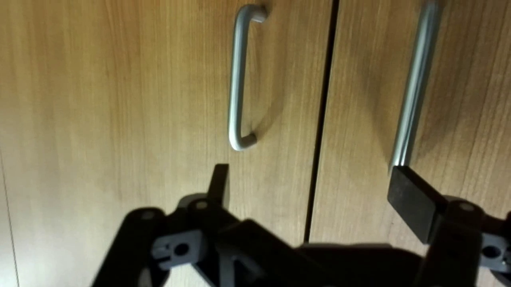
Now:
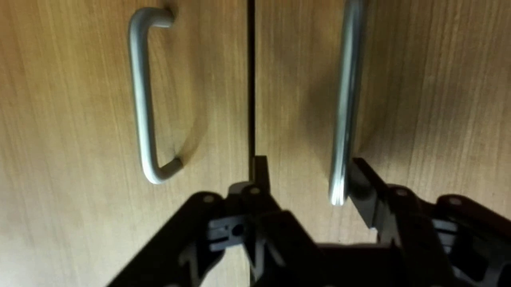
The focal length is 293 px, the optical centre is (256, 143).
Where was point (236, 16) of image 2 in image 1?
[321, 14]
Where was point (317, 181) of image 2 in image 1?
[377, 165]
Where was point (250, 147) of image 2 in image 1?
[319, 129]
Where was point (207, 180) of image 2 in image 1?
[276, 155]
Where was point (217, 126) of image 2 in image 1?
[291, 108]
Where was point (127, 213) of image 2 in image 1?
[203, 178]
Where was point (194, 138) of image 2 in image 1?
[270, 118]
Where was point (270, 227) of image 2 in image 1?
on the gripper
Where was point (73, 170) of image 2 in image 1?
[164, 138]
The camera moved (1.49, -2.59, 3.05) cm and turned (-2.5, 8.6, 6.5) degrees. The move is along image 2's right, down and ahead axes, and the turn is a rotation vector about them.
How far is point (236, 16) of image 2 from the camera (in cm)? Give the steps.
Match in image 1: (321, 14)
Lens distortion: small
Corrected for the turn = (321, 14) rotated by (2.5, -8.6, -6.5) degrees = (261, -3)
Shift in x = 261 - 236 = 25 px
Pixels from centre = 261 - 256 = 5 px
Depth = (focal length * move right - pixels from centre * move ahead) / shift = (293 * 1.49 - 5 * 3.05) / 25 = (436.57 - 15.25) / 25 = 421.32 / 25 = 16.9 cm
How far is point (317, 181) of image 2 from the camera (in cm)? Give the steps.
Match in image 1: (377, 165)
Lens distortion: small
Corrected for the turn = (377, 165) rotated by (2.5, -8.6, -6.5) degrees = (329, 141)
Shift in y = 141 - 181 = -40 px
Pixels from centre = 141 - 143 = -2 px
Depth = (focal length * move down - pixels from centre * move ahead) / shift = (293 * (-2.59) - (-2) * 3.05) / (-40) = (-758.87 - (-6.1)) / (-40) = -752.77 / (-40) = 18.8 cm
